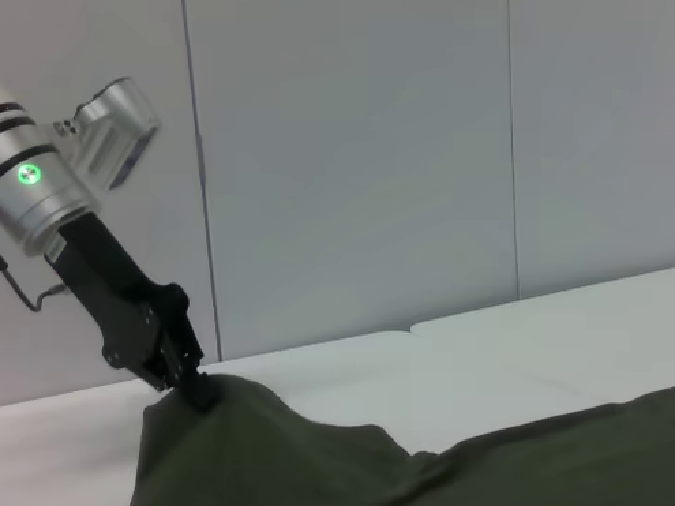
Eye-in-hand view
Report the depth value at point (469, 374). -> Estimated at 72.5 centimetres.
Less than 80 centimetres from the camera: is that where point (250, 453) is? Return a boolean. -> true
I want the depth gap: how far behind point (127, 334) is point (78, 420)? -> Close to 10.1 centimetres.
